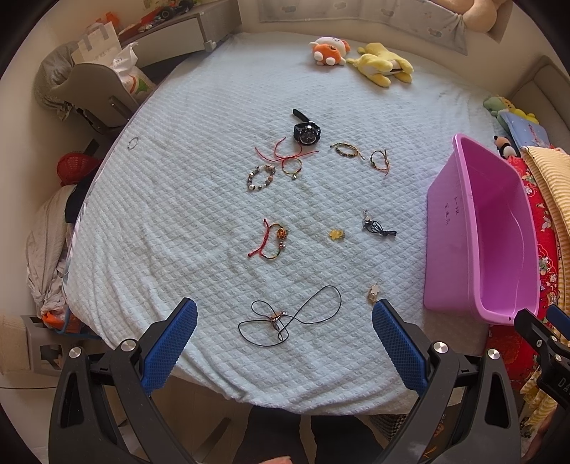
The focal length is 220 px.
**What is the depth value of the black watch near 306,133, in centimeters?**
~48.7 centimeters

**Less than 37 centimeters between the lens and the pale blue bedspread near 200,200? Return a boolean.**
false

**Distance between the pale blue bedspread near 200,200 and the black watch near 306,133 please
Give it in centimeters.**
~30.0 centimeters

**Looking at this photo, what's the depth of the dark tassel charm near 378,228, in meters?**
~0.434 meters

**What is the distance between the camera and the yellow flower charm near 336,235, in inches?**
~17.0 inches

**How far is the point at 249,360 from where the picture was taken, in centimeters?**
~36.1 centimeters

